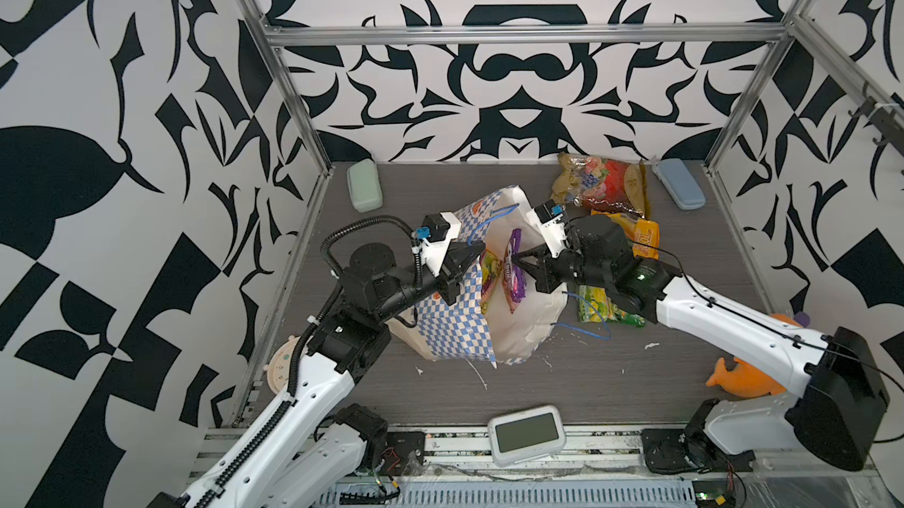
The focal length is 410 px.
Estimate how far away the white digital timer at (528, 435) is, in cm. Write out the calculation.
Real size ≈ 13.4 cm
Edges: (492, 444), (564, 426)
Apparent size = √((564 - 492)² + (444 - 426)²) = 74 px
Depth = focal length · real size / apparent size = 410 · 13.4 / 74 = 74.2 cm
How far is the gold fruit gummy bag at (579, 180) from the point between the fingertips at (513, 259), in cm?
45.7
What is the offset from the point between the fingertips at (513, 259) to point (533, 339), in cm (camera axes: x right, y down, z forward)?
3.7, 14.7, -1.1
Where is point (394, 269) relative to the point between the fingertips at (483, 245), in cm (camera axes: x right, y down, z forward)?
-10.6, 1.6, -16.2
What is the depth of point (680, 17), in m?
0.946
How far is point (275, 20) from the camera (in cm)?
94.4
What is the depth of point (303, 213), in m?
1.193
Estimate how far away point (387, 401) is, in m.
0.825
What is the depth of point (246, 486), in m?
0.413
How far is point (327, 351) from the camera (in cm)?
51.4
